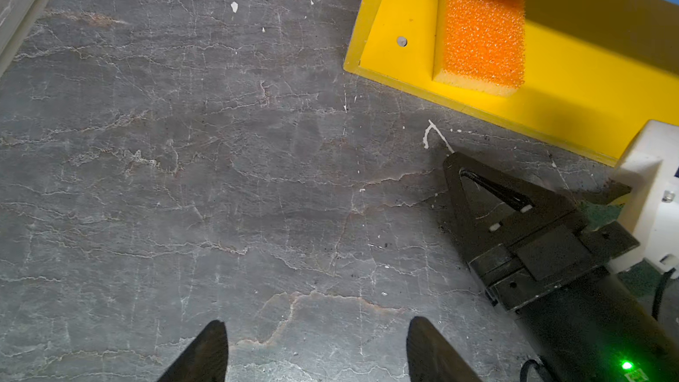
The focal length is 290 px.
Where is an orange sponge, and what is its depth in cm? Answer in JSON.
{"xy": [479, 46], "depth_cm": 24.1}
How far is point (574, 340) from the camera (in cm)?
14.7
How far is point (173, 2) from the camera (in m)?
0.261
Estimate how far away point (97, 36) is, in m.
0.248
